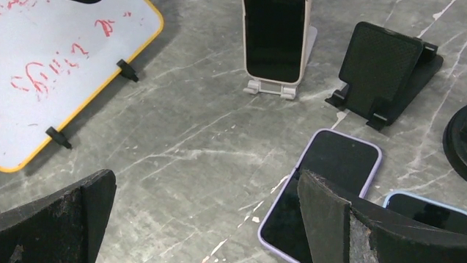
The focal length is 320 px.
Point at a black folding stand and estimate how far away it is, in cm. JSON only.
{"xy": [392, 62], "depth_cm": 31.2}
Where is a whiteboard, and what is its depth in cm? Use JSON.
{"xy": [12, 51], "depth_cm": 46.0}
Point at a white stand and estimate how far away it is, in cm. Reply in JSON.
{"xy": [259, 86], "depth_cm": 42.6}
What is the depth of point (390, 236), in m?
0.071
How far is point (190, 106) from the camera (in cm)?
46.2
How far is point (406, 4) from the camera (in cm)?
44.0
